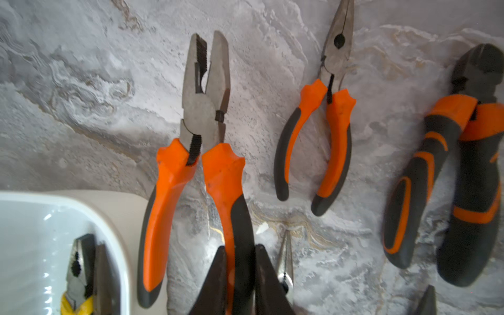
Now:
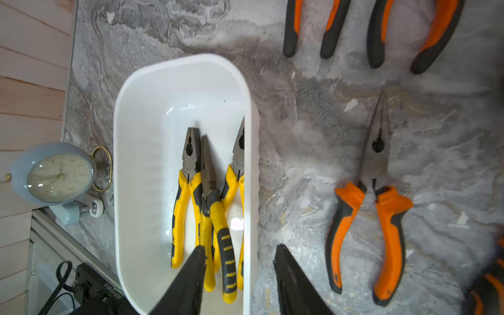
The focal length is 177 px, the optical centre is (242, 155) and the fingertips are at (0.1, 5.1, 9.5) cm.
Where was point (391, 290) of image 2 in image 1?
out of view
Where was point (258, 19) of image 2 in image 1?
[167, 114]
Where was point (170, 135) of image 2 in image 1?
[54, 235]
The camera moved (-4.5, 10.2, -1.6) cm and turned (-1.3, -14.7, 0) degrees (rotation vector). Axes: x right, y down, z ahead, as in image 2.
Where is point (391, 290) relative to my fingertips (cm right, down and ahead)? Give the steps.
In image 1: out of view, so can't triangulate
Depth by eye ≈ 14.6 cm
Right of the camera ≈ 12.4 cm
Down from the camera ≈ 10.4 cm
From the fingertips = (right, down, depth) - fingertips = (12.4, 10.4, 14.6) - (0.1, 5.1, 9.5) = (12.3, 5.3, 5.1) cm
Is that point where the fingertips would close? no
